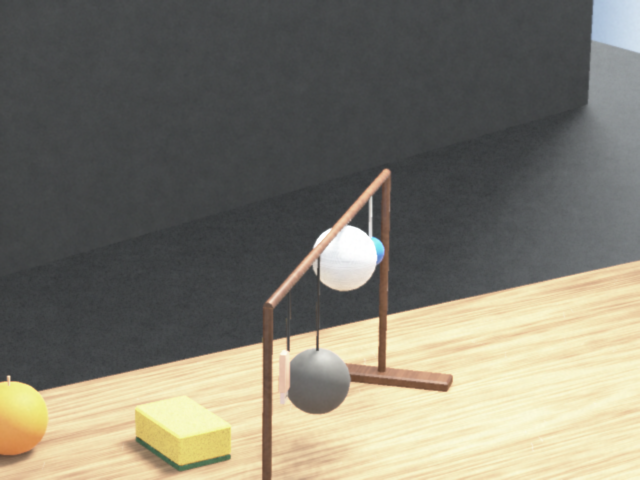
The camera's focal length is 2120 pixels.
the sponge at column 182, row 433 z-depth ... 7 ft
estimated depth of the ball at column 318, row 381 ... 7 ft
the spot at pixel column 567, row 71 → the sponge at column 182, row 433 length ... 16 ft
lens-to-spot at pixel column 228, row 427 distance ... 7 ft
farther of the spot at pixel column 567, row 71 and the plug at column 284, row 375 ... the spot at pixel column 567, row 71
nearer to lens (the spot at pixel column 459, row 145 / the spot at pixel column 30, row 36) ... the spot at pixel column 30, row 36
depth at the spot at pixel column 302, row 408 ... 7 ft
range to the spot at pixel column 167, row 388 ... 8 ft
